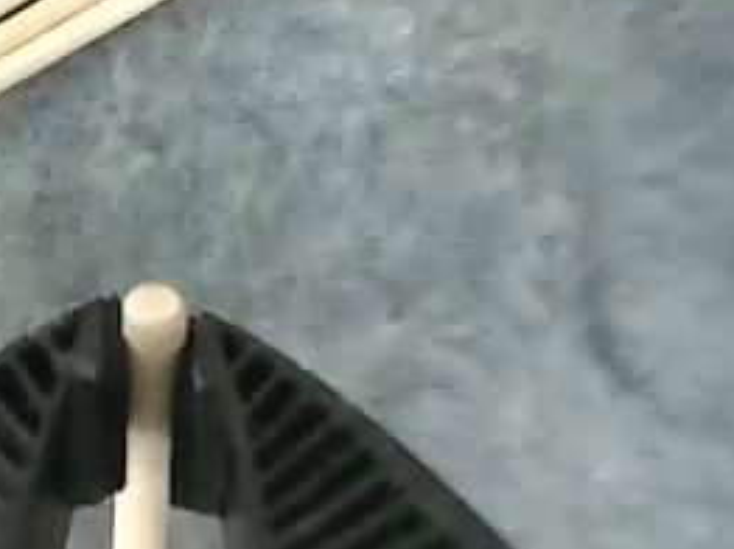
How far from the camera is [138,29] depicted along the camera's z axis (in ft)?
0.767

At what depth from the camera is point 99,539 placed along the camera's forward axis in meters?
0.250

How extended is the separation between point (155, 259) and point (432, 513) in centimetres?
14.1

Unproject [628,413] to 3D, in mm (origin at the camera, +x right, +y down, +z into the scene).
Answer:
(46, 24, 232)

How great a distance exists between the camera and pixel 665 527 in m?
0.234

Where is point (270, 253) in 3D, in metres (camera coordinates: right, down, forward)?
(-0.018, -0.004, 0.236)

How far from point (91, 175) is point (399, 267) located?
62 millimetres

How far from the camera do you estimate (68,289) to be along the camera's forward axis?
0.242 meters

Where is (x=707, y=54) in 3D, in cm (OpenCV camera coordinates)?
(5.8, -3.8, 22.2)

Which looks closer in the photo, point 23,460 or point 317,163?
point 23,460

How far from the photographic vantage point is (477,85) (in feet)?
0.747

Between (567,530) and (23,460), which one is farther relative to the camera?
(567,530)

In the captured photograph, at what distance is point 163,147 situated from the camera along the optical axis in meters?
0.236

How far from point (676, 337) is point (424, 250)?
4.6 centimetres

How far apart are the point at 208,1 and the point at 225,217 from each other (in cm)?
4.1

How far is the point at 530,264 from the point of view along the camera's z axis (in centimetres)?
23.1

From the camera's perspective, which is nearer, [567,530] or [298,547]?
[298,547]

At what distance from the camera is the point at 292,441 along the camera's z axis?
0.391ft

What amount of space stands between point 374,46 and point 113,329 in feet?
0.362

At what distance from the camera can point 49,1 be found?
233mm

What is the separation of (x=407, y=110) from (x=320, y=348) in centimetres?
4.7
